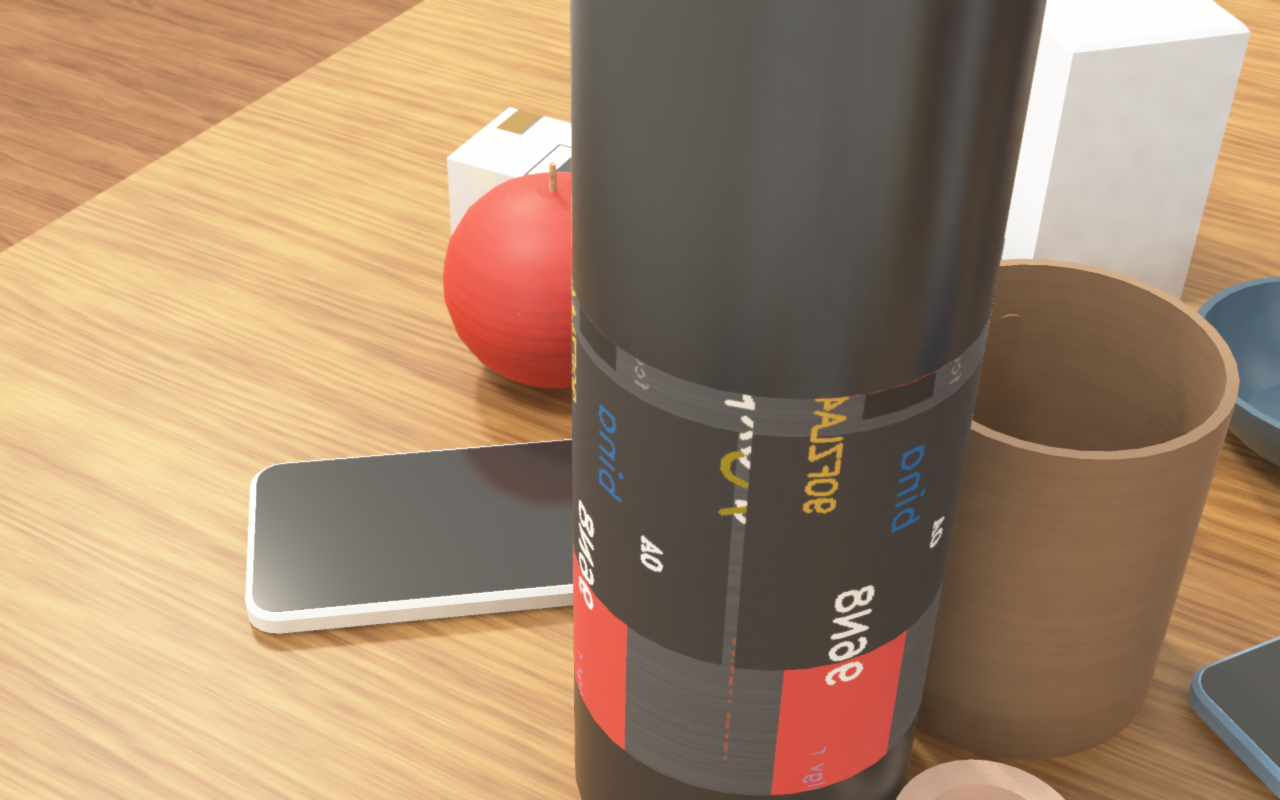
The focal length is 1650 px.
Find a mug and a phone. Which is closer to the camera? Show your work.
Mug: at (1069, 521), depth ≈ 39.1 cm
Phone: at (410, 536), depth ≈ 49.6 cm
Depths: 39.1 < 49.6
Answer: mug
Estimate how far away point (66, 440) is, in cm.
54.2
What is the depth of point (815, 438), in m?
0.317
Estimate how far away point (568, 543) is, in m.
0.495
